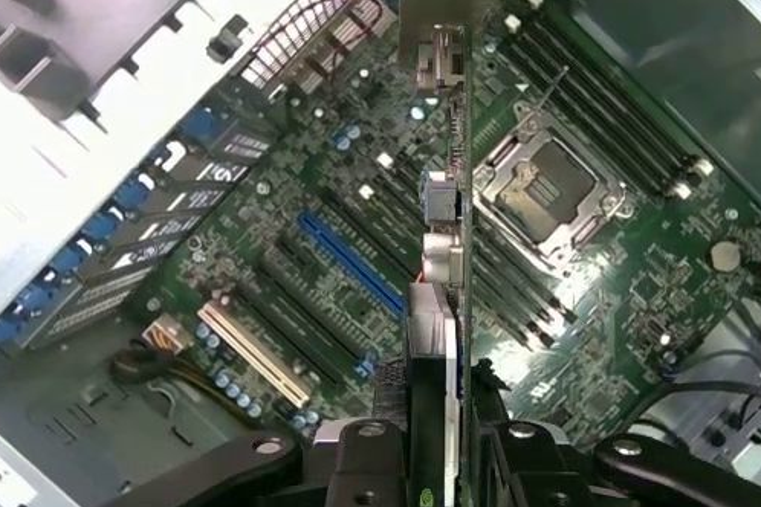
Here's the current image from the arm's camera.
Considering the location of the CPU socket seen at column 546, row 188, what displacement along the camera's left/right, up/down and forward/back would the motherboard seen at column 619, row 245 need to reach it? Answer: left by 4.8 cm / up by 3.6 cm / back by 0.4 cm
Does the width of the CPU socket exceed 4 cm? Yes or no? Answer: yes
